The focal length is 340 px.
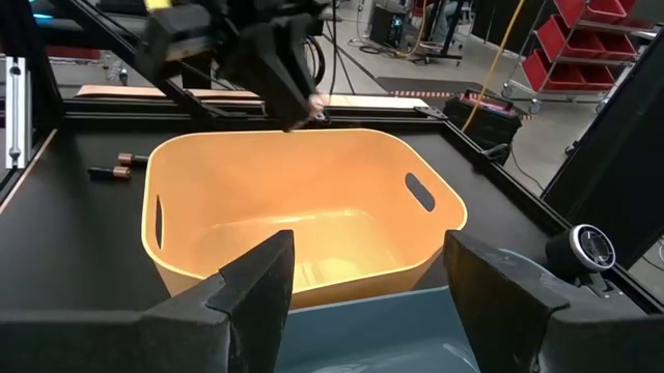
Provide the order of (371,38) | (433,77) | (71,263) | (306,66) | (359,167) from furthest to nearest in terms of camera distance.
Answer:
(371,38), (433,77), (359,167), (71,263), (306,66)

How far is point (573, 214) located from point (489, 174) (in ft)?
3.036

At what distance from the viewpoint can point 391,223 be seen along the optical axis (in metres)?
0.423

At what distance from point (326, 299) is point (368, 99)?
0.629 metres

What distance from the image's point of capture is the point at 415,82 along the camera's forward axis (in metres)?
3.933

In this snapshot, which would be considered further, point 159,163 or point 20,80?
point 20,80

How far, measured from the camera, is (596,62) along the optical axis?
3.656 m

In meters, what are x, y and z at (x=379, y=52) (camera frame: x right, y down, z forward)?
(0.622, -1.964, 4.819)

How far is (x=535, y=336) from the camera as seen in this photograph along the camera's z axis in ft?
0.212

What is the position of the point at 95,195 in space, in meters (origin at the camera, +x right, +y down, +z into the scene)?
(-0.304, 0.008, 0.421)

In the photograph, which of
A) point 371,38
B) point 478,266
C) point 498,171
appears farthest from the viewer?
point 371,38

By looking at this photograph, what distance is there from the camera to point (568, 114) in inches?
158.81

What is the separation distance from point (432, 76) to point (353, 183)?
4.244 m

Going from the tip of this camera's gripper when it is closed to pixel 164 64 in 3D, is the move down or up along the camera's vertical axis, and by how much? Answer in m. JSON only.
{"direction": "up", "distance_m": 0.106}

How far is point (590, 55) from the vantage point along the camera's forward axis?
11.701ft

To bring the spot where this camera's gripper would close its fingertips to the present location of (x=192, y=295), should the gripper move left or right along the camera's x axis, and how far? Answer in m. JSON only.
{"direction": "left", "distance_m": 0.038}

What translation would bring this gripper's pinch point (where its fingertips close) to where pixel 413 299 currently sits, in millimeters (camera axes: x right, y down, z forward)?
(55, 76, 176)

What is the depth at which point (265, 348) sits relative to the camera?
0.263 ft

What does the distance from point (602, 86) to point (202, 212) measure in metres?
4.952

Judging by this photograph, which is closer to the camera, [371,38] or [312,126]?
[312,126]

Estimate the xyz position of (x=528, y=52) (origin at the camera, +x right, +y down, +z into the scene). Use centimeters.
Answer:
(243.1, -172.5, 420.5)

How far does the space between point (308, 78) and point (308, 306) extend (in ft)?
0.620

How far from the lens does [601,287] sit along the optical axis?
15.84 inches

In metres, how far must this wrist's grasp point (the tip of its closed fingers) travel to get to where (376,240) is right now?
0.327

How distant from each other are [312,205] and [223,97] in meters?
0.367

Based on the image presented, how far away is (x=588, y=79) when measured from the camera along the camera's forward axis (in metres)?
3.878

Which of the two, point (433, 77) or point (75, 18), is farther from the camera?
point (433, 77)
